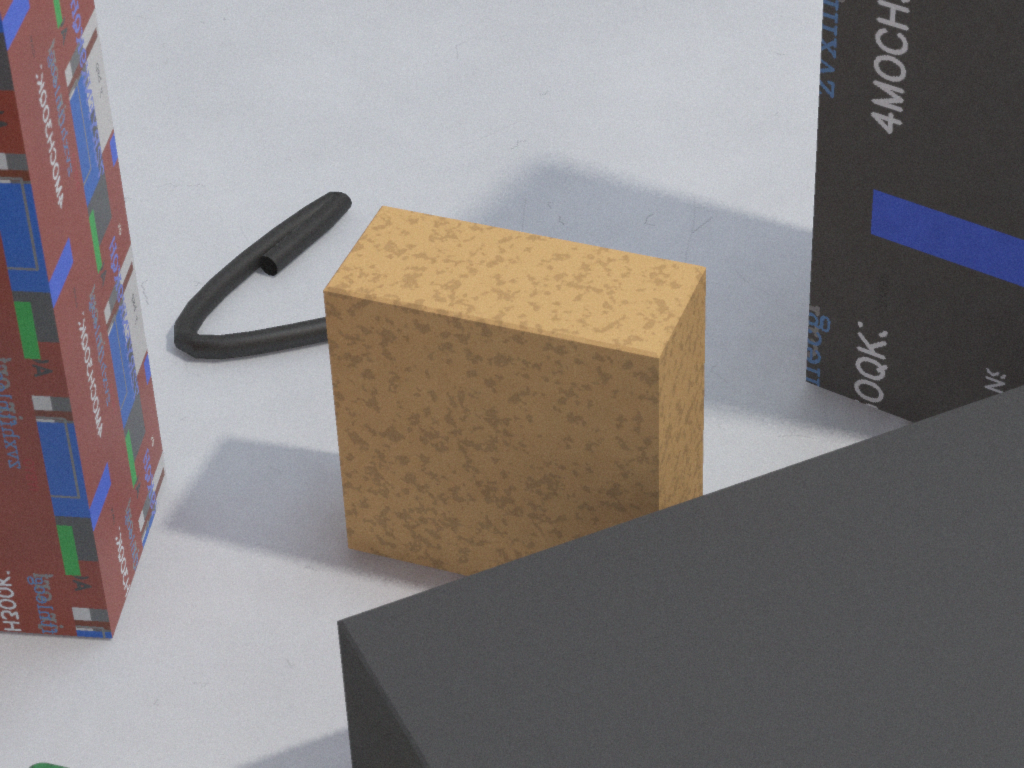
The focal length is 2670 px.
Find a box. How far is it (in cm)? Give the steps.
Position in the image: (509, 389)
Opposite edges: (333, 389), (703, 395)
Apparent size = sqrt((703 - 333)^2 + (395 - 389)^2) = 370 px
Actual size ≈ 8.6 cm
Distance from the camera = focal length * actual size / apparent size = 2670 * 8.6 / 370 = 62.1 cm
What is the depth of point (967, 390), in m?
0.666
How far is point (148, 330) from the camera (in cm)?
72.5
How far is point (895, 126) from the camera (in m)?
0.633
